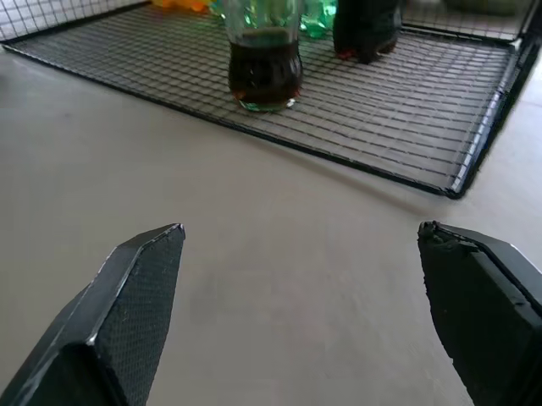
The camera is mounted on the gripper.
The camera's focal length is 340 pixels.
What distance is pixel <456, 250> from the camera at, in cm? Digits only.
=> 7.9
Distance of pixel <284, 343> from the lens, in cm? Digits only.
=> 12.6
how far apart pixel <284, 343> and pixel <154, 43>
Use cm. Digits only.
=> 36.5
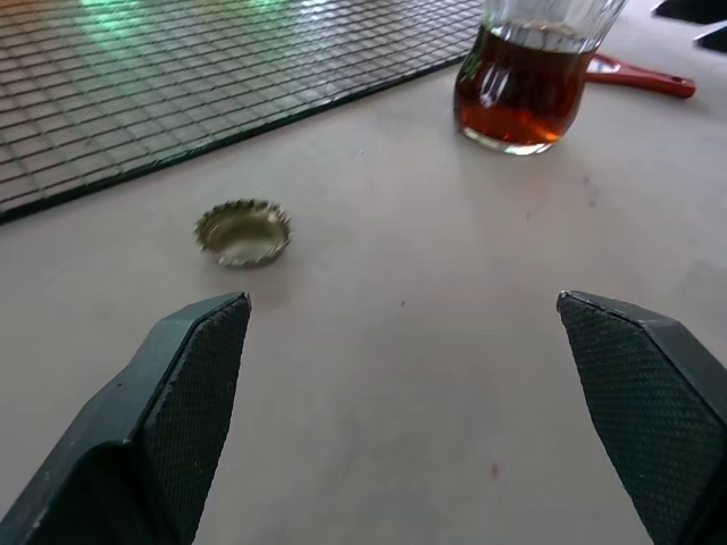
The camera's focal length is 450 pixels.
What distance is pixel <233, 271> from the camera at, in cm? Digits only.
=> 15.1
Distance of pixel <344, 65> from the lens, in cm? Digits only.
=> 25.3
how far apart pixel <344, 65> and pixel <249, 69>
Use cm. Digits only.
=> 5.4
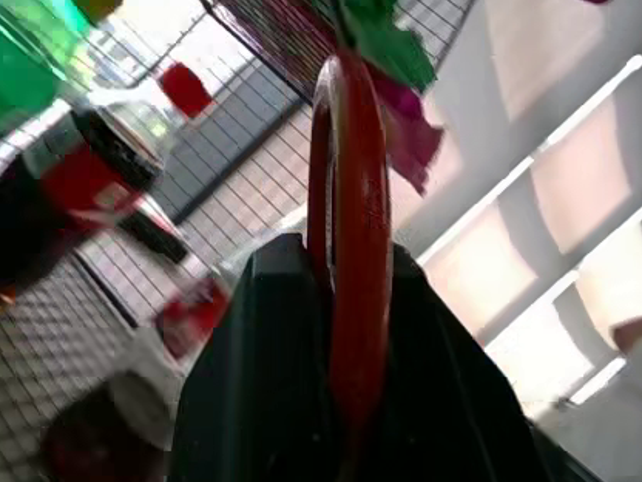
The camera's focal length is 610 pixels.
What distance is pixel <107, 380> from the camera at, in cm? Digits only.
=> 29.1
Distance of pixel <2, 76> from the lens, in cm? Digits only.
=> 23.8
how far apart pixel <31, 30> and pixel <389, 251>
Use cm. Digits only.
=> 23.3
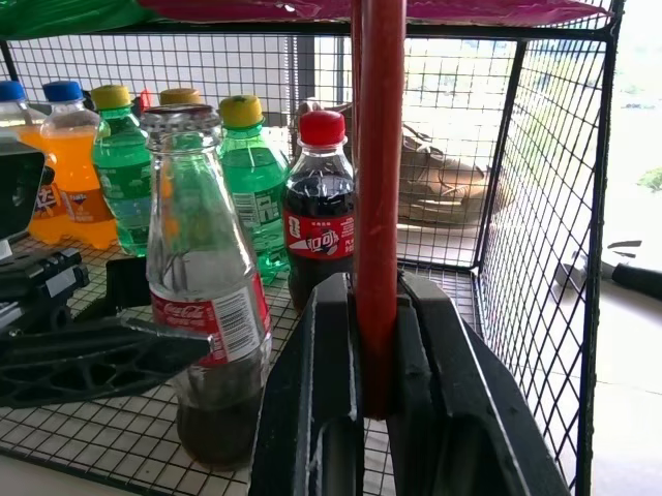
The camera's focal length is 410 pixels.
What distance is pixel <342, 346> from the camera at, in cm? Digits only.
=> 6.6
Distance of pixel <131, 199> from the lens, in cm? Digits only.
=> 35.8
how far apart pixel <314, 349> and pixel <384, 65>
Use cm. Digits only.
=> 4.5
